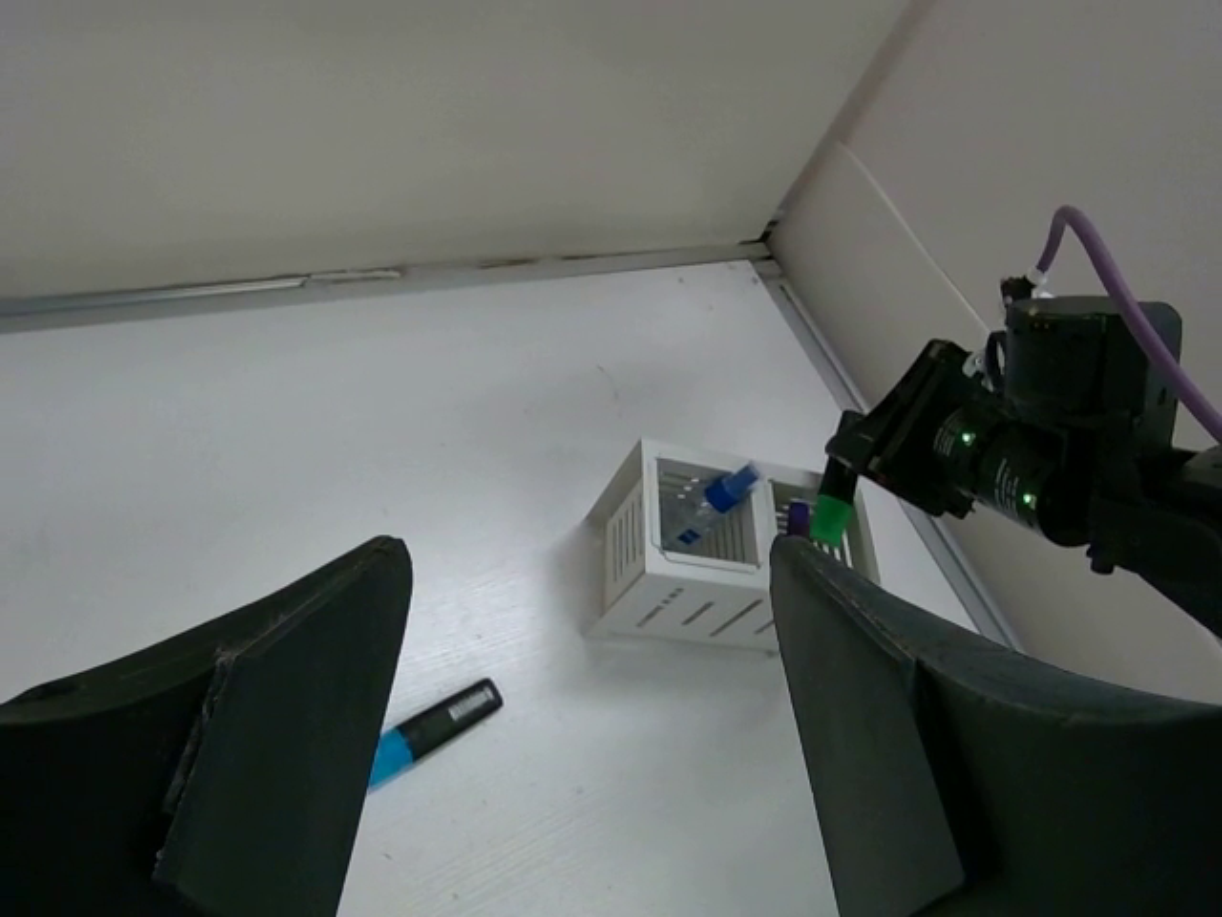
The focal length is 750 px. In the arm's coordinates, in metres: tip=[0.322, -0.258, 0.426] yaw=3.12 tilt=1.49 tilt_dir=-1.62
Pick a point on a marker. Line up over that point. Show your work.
Marker: pixel (422, 734)
Going straight down, the gripper lands at: (383, 837)
Error right in the image ≈ 0.014 m
Error up in the image ≈ 0.061 m
Image right, in the arm's axes = (cos(yaw), sin(yaw)) = (cos(3.12), sin(3.12)) = (-1.000, 0.022)
Image up, in the arm's axes = (-sin(yaw), cos(yaw)) = (-0.022, -1.000)
Move = error right × image right + error up × image up = 0.014 × (-1.000, 0.022) + 0.061 × (-0.022, -1.000) = (-0.015, -0.061) m
Goal = tip + move = (0.322, -0.258) + (-0.015, -0.061) = (0.307, -0.319) m
Distance to move = √((-0.015)² + (-0.061)²) = 0.063 m
Lined up already (within 0.02 m)? 0.063 ≥ 0.02, so no
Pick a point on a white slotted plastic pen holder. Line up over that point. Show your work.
White slotted plastic pen holder: pixel (701, 593)
Going straight down, the gripper lands at: (383, 837)
Error right in the image ≈ 0.178 m
Error up in the image ≈ 0.147 m
Image right, in the arm's axes = (cos(yaw), sin(yaw)) = (cos(3.12), sin(3.12)) = (-1.000, 0.022)
Image up, in the arm's axes = (-sin(yaw), cos(yaw)) = (-0.022, -1.000)
Move = error right × image right + error up × image up = 0.178 × (-1.000, 0.022) + 0.147 × (-0.022, -1.000) = (-0.181, -0.143) m
Goal = tip + move = (0.322, -0.258) + (-0.181, -0.143) = (0.141, -0.401) m
Distance to move = √((-0.181)² + (-0.143)²) = 0.231 m
Lined up already (within 0.02 m)? 0.231 ≥ 0.02, so no
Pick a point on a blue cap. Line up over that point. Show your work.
Blue cap: pixel (728, 491)
Going straight down, the gripper lands at: (383, 837)
Error right in the image ≈ 0.194 m
Error up in the image ≈ 0.219 m
Image right, in the arm's axes = (cos(yaw), sin(yaw)) = (cos(3.12), sin(3.12)) = (-1.000, 0.022)
Image up, in the arm's axes = (-sin(yaw), cos(yaw)) = (-0.022, -1.000)
Move = error right × image right + error up × image up = 0.194 × (-1.000, 0.022) + 0.219 × (-0.022, -1.000) = (-0.199, -0.215) m
Goal = tip + move = (0.322, -0.258) + (-0.199, -0.215) = (0.123, -0.473) m
Distance to move = √((-0.199)² + (-0.215)²) = 0.293 m
Lined up already (within 0.02 m)? 0.293 ≥ 0.02, so no
